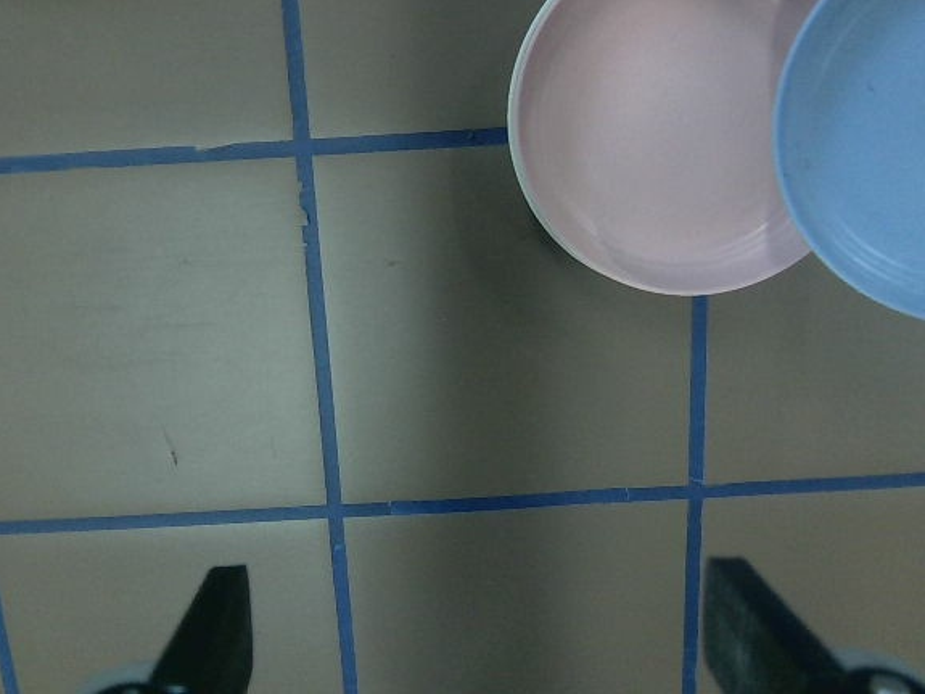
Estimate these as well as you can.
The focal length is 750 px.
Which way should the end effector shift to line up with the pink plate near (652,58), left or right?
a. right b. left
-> a
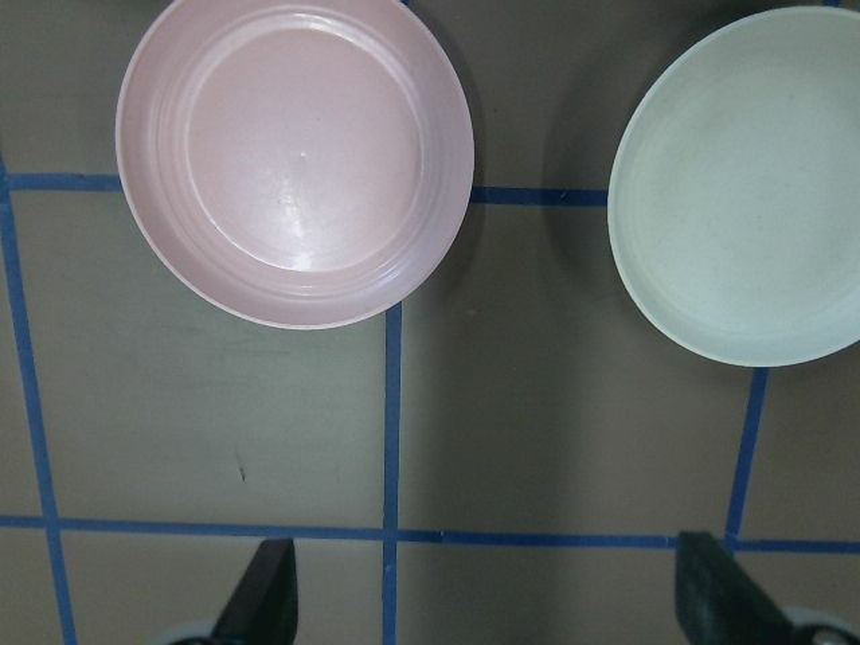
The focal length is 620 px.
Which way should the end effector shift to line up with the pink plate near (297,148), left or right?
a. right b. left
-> b
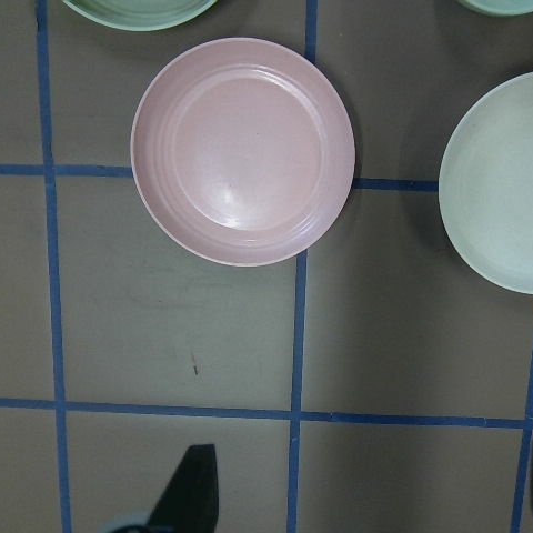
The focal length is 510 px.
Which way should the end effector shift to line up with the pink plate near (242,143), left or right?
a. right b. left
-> b
